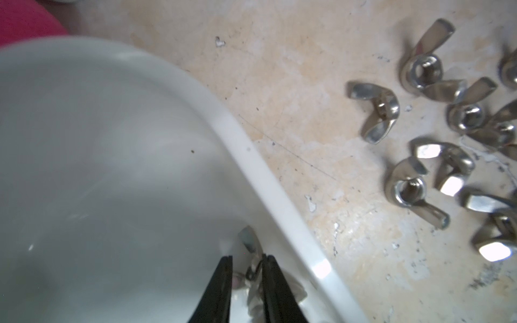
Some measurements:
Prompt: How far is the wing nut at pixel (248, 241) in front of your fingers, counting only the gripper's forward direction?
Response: Around 0.012 m

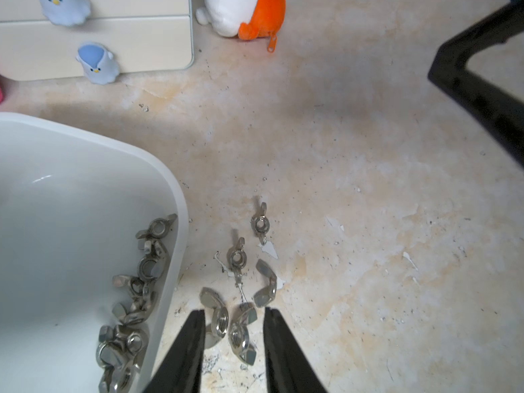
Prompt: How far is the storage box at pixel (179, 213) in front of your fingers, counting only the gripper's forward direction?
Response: Around 0.056 m

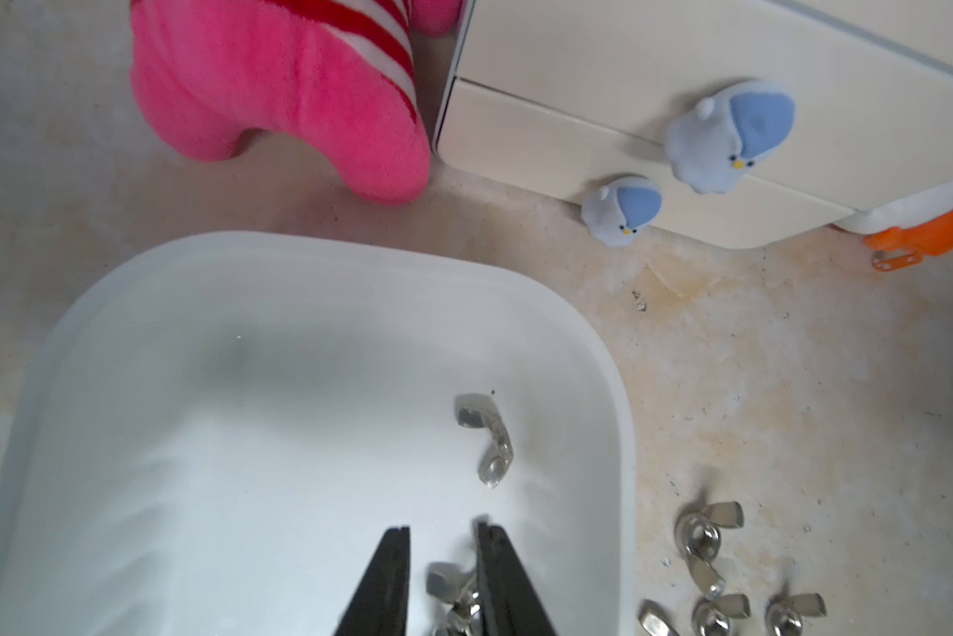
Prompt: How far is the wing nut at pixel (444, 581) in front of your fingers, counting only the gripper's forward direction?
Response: Around 0.040 m

